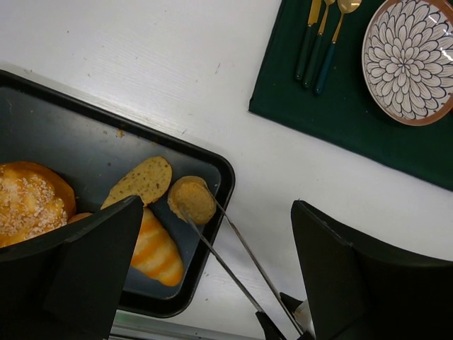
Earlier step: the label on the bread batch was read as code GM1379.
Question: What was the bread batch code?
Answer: GM1379

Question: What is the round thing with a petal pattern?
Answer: A plate

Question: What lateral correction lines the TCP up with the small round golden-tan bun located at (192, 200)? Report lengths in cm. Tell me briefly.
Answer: Close to 3.9 cm to the left.

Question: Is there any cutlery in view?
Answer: Yes, there is some cutlery in view.

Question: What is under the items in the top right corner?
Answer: A dark green placemat

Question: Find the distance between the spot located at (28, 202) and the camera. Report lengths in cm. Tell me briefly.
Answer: About 27.6 cm from the camera.

